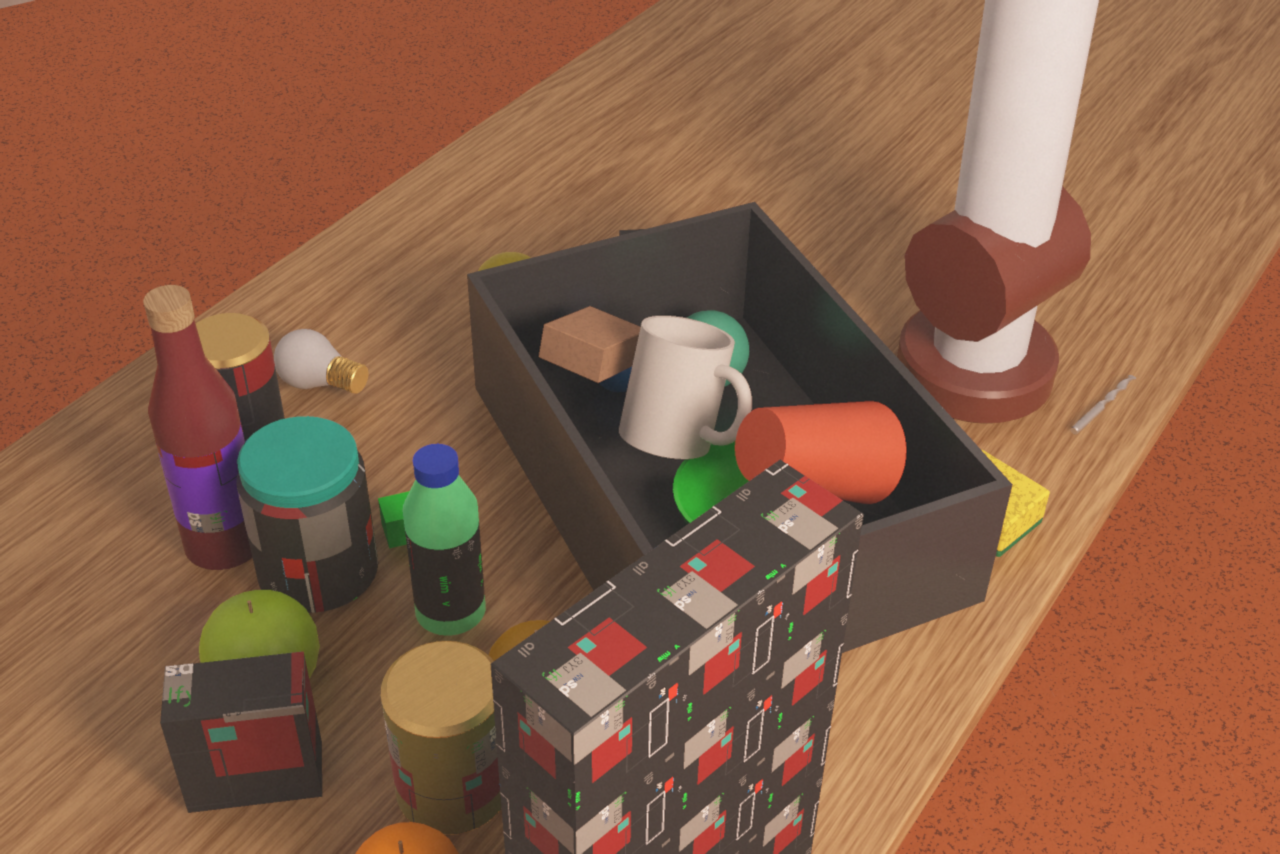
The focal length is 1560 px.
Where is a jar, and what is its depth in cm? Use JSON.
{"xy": [308, 512], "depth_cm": 106.2}
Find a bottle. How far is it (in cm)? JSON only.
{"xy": [443, 544], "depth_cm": 105.6}
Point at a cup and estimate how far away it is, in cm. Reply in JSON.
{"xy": [827, 446], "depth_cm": 107.8}
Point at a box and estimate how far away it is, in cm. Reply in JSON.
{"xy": [242, 731], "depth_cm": 95.8}
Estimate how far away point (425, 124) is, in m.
3.125
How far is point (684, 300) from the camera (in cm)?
135.2
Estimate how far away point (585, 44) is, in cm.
338.2
